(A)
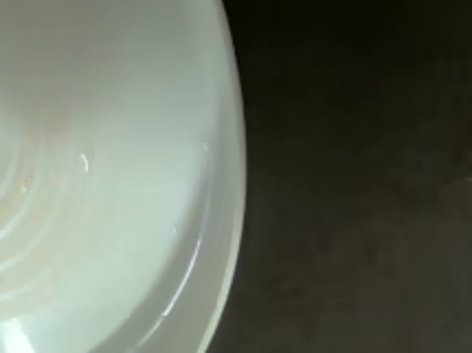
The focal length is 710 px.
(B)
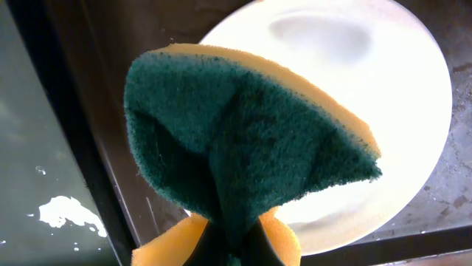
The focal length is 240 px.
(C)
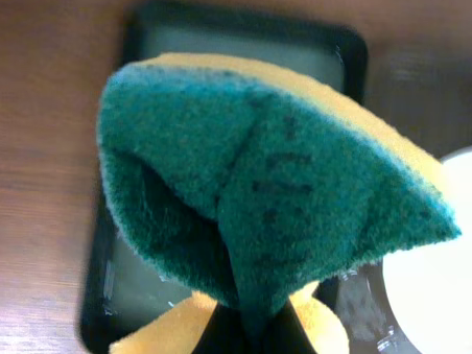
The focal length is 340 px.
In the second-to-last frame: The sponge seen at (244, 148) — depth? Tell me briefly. 6.8 centimetres from the camera.
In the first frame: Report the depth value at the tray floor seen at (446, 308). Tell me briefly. 14.6 centimetres, roughly.
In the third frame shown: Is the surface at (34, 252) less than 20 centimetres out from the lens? no
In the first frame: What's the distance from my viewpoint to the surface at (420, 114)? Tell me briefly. 13.7 centimetres or so.
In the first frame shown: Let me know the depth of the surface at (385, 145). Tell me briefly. 14.2 centimetres or so.
